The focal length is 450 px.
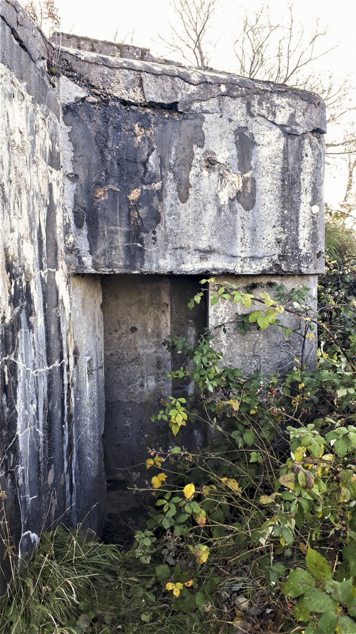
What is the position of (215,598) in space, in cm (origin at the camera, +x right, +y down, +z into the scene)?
(17, 125, 202)

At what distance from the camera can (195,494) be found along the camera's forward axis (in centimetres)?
244

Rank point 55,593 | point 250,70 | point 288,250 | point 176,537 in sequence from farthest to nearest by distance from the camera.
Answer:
point 250,70
point 288,250
point 176,537
point 55,593

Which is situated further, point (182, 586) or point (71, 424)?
point (71, 424)

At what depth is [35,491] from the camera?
2.01 m

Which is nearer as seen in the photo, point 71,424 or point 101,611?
point 101,611

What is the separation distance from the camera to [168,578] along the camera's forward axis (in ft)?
7.11

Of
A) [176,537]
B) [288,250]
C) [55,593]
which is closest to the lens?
[55,593]

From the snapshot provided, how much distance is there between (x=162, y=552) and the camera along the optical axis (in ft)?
7.99

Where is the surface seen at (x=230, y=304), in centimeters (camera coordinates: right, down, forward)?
(32, -8, 282)

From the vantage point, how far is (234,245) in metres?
2.71

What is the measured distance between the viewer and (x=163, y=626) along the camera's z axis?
200 cm

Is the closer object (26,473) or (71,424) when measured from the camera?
(26,473)

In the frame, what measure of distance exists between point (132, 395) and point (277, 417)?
102cm

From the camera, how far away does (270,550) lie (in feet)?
6.47

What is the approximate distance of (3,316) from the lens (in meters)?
1.73

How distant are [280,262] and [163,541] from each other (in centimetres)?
177

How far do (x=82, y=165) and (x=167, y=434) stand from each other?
1794 millimetres

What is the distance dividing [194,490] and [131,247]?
1331 mm

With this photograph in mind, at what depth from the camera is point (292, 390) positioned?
2.89 metres

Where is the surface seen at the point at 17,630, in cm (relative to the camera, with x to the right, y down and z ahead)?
(-59, 115, 166)

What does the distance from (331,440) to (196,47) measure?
26.8ft

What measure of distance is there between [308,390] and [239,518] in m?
0.80
